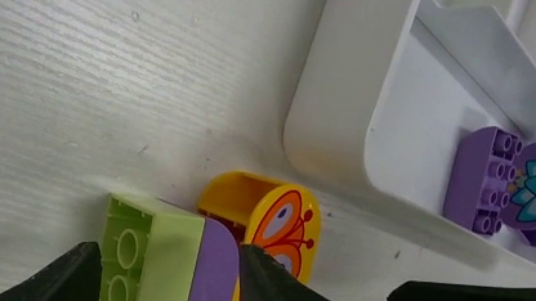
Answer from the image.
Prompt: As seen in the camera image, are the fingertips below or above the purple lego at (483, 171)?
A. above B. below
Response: B. below

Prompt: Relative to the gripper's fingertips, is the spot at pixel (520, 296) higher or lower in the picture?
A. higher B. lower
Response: B. lower

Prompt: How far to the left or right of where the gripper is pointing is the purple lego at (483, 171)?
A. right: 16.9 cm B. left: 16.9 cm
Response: A. right: 16.9 cm

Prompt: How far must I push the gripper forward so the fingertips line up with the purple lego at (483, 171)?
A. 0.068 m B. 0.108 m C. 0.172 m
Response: B. 0.108 m

